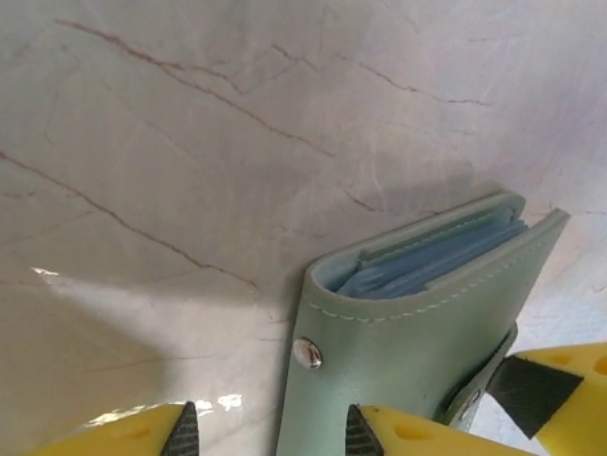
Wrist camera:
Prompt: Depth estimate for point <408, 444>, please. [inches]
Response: 2.9 inches, roughly.

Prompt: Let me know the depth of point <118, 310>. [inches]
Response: Roughly 3.0 inches from the viewpoint.

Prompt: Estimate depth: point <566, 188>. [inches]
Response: About 6.6 inches.

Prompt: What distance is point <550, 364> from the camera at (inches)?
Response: Estimated at 5.9 inches.

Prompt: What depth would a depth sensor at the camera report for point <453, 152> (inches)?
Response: Close to 4.5 inches.

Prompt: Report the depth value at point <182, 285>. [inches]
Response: I'd estimate 3.3 inches.

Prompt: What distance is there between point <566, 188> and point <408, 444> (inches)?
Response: That's roughly 4.8 inches.

